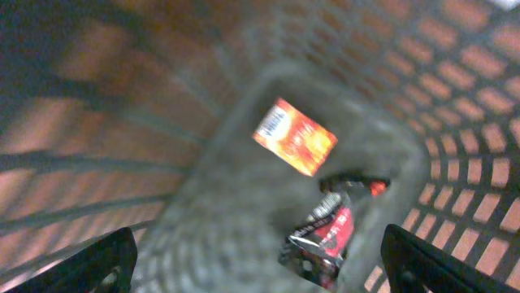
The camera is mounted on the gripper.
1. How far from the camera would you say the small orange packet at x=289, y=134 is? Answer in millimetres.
302 mm
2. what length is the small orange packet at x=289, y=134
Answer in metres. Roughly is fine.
0.08 m
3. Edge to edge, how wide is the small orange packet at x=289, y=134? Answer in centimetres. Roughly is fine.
6 cm
